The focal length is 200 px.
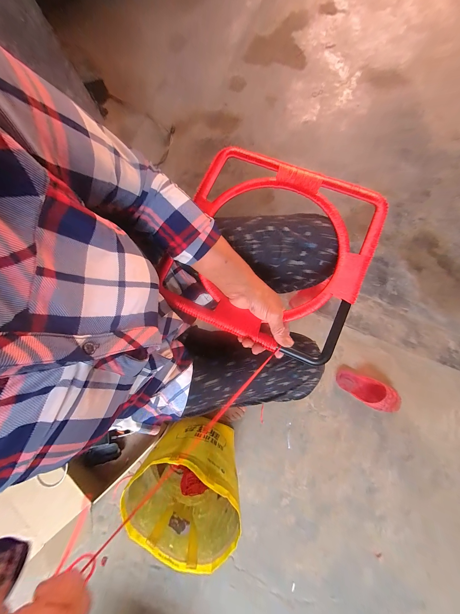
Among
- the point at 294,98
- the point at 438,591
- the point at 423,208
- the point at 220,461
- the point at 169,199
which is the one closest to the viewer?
the point at 169,199

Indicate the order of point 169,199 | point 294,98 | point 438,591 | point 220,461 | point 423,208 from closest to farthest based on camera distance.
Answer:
point 169,199 < point 220,461 < point 438,591 < point 423,208 < point 294,98

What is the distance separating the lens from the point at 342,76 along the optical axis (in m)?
1.049

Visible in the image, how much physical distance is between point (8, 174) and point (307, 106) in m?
1.349

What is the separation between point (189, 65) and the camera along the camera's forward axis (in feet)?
3.804

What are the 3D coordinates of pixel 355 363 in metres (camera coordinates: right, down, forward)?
(0.454, 0.204, 0.731)

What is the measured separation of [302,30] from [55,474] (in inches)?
85.76

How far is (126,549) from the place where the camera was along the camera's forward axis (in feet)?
2.020

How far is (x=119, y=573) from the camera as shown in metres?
0.612

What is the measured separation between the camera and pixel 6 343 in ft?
0.482

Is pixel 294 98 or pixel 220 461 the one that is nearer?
pixel 220 461

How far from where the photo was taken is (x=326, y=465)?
707mm

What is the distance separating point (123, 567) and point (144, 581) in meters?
0.087

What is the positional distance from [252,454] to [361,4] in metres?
2.410

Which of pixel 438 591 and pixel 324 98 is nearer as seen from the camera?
pixel 438 591

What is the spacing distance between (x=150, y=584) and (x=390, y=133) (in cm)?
198.3

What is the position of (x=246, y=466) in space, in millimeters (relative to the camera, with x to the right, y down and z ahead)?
(57, 550, 699)

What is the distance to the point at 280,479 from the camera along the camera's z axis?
2.257ft

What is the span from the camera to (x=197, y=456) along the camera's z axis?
48.8 cm

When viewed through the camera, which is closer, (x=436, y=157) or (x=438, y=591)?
(x=438, y=591)

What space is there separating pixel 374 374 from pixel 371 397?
0.259 feet

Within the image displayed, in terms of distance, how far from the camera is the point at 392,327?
791 mm

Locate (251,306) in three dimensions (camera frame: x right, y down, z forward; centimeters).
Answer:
(3.4, -0.1, 32.0)
